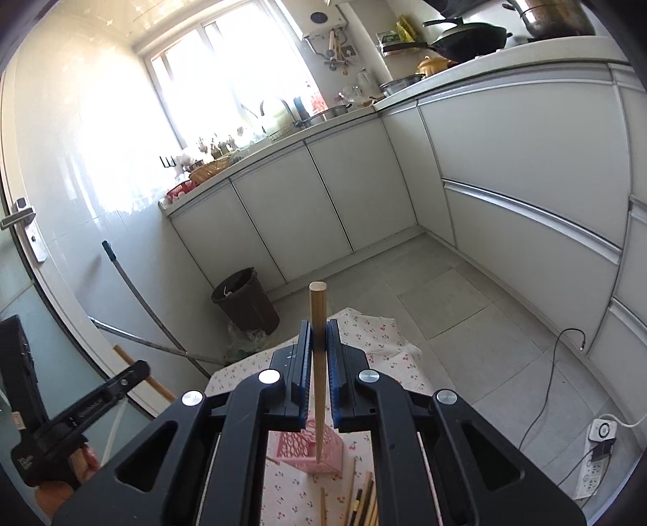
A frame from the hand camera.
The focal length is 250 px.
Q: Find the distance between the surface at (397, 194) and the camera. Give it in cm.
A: 123.4 cm
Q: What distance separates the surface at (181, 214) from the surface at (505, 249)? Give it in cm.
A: 142.1 cm
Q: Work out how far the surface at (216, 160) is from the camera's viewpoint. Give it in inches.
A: 45.9 in
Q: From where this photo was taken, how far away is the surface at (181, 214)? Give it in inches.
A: 45.0 in
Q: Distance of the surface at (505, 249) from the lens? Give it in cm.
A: 62.5 cm
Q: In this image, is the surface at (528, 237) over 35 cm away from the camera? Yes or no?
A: yes
